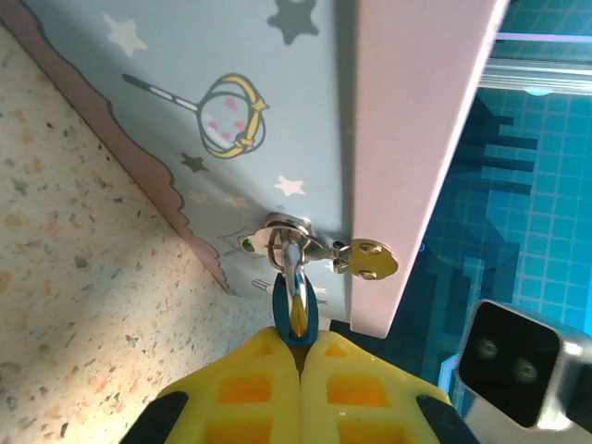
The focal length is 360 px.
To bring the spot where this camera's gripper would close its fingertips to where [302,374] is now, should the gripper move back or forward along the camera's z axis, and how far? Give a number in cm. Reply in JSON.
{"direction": "back", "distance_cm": 2.4}

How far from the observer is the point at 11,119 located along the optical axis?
0.209 ft

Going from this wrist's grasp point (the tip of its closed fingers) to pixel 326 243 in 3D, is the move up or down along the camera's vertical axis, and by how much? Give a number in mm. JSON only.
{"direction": "up", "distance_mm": 29}

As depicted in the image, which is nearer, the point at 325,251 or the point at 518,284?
the point at 325,251

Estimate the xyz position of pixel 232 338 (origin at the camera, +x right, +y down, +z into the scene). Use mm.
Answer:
(-33, 61, 187)

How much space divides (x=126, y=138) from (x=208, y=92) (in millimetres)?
30

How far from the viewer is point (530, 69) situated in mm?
643

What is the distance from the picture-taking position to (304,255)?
0.313 feet

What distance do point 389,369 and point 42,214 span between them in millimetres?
77

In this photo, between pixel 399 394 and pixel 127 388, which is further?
pixel 127 388

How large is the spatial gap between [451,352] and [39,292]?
0.681 m

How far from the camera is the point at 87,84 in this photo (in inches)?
2.61

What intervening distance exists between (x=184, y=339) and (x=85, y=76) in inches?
4.07

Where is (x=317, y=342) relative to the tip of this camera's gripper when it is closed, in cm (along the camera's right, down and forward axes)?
(0.4, -0.6, -0.9)

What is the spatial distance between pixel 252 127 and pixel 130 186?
4.9 centimetres

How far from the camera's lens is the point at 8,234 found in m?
0.067

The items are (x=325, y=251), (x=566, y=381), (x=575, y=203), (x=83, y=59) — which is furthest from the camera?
(x=575, y=203)

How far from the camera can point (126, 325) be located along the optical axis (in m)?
0.104

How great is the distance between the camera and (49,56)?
6.3cm

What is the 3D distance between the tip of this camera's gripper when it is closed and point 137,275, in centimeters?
5.2

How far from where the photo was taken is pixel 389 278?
0.100 m

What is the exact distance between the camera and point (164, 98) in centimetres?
6.3

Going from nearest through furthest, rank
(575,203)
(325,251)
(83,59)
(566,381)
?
(83,59), (325,251), (566,381), (575,203)

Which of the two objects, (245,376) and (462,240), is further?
(462,240)

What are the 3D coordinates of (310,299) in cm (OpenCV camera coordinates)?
(0.4, 2.0, 9.2)

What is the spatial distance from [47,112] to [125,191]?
28 mm

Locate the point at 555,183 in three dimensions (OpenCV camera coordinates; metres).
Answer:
(0.462, -0.067, 0.634)
